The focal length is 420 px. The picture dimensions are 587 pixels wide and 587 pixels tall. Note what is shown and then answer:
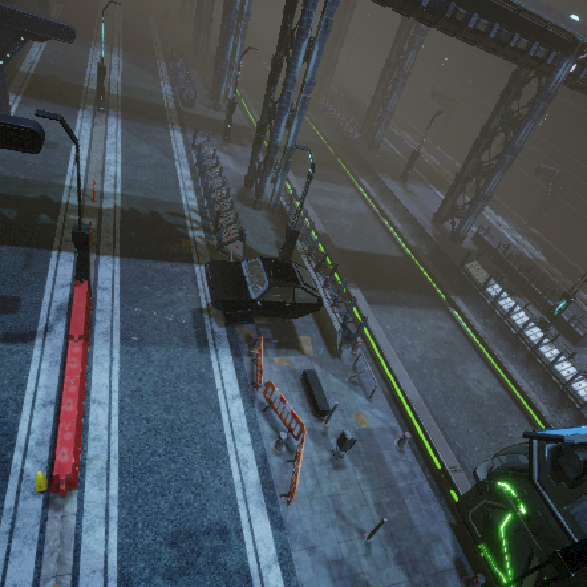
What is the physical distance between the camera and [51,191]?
19205mm

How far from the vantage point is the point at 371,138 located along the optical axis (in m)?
43.6

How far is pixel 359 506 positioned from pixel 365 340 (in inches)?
344

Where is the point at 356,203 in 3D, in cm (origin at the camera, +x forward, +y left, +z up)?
(3208, -473, 638)

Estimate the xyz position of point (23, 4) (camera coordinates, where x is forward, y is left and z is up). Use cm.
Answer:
(2976, 1679, 1775)

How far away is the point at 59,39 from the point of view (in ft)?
70.1

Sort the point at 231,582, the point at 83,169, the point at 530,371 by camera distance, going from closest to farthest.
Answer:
the point at 231,582, the point at 530,371, the point at 83,169

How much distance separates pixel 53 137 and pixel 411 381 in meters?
21.3

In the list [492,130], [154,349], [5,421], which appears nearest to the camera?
[5,421]

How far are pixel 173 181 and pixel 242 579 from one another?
64.2 feet

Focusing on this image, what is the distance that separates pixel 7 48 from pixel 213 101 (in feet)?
56.2

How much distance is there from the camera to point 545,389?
19.4 metres

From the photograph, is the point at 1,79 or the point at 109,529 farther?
the point at 1,79

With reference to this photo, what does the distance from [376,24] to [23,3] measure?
5146 centimetres

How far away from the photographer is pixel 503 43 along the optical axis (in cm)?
2171

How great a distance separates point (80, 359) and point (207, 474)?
15.3 feet

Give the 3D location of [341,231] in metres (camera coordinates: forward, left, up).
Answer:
(27.57, -3.15, 3.75)

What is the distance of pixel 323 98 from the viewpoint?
1883 inches

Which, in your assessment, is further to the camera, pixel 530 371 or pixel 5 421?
pixel 530 371

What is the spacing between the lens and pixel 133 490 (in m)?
9.99

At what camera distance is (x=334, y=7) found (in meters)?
18.7

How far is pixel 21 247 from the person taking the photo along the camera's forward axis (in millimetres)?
15842

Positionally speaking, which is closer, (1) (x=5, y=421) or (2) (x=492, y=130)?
(1) (x=5, y=421)
